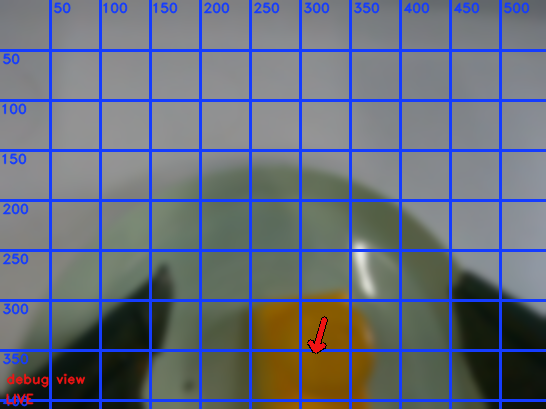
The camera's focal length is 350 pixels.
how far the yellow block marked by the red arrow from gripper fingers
0.017 m.

